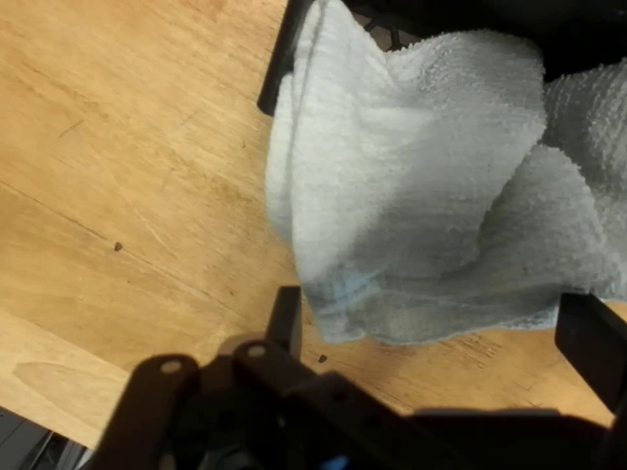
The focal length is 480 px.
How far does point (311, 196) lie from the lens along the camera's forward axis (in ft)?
0.469

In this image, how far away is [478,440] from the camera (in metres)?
0.086

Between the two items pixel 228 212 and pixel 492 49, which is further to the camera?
pixel 228 212

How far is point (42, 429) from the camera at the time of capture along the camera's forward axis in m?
1.033

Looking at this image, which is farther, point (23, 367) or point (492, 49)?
point (23, 367)

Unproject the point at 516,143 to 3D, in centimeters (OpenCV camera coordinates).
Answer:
(6.3, -2.8, 14.5)

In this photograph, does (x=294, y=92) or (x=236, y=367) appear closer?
(x=236, y=367)

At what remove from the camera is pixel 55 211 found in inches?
12.21

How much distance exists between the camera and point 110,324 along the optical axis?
0.329m

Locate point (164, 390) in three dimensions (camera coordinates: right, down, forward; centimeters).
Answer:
(-3.1, 3.2, 10.0)

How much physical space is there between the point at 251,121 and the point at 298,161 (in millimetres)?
160

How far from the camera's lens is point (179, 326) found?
0.327 meters

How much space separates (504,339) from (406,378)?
7.2 centimetres

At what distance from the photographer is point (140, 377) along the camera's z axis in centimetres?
10.5

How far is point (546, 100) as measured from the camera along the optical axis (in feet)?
0.636

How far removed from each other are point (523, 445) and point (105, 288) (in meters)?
0.294

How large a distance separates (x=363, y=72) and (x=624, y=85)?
0.089 meters

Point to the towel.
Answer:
(418, 170)
